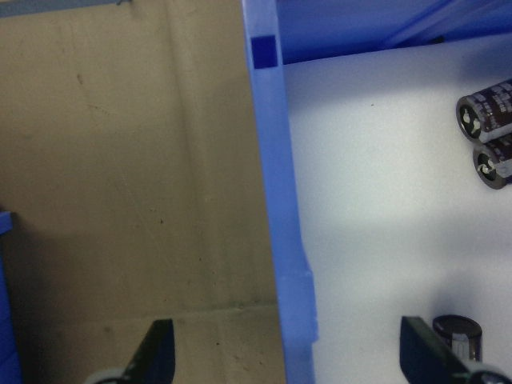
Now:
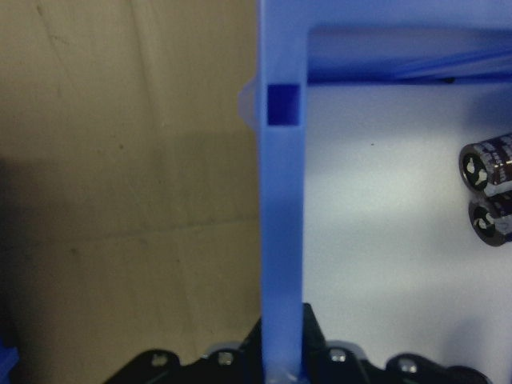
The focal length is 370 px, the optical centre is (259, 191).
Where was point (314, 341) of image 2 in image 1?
on the gripper
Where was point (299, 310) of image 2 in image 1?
moved
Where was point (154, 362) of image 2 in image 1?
on the gripper
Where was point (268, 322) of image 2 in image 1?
moved
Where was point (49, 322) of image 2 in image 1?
out of view
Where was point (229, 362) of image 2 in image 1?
on the gripper
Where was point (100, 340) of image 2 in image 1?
out of view
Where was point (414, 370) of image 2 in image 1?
on the gripper
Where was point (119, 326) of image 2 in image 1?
out of view
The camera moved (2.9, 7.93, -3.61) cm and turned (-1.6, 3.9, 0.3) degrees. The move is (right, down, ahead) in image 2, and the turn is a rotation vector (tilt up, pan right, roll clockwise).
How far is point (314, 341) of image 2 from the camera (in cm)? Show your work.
Match in image 1: it moves with the camera, so can't triangulate
Estimated depth ≈ 12.4 cm
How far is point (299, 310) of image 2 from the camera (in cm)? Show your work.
Match in image 1: it moved, so can't triangulate
Estimated depth ≈ 11.4 cm
